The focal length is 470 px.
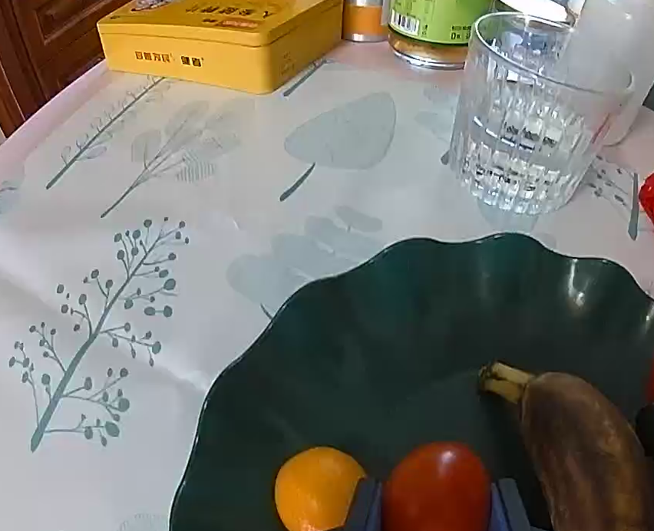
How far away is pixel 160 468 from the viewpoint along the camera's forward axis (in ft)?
0.537

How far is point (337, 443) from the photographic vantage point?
0.523 ft

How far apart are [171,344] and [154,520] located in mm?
73

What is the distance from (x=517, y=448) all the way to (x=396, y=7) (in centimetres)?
29.8

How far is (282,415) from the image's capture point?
6.27 inches

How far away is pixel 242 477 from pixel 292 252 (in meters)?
0.108

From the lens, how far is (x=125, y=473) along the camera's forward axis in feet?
0.534

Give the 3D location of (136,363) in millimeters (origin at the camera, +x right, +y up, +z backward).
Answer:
(-84, -37, -191)

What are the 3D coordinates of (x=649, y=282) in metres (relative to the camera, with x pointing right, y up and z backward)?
(0.169, -0.001, -0.210)

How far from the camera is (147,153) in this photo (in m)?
0.277

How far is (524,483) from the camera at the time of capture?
0.146 metres

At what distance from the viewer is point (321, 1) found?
0.997 feet

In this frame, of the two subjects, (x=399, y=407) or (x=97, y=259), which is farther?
(x=97, y=259)

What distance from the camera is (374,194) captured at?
0.244m

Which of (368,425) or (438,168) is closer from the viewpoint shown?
(368,425)

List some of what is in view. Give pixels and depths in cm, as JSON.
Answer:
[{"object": "banana", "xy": [592, 484], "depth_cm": 10.5}, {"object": "green plate", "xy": [401, 315], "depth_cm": 18.1}, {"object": "yellow tin", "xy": [224, 31], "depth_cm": 28.0}]

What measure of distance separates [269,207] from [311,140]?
0.187 ft

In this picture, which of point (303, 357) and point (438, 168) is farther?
point (438, 168)
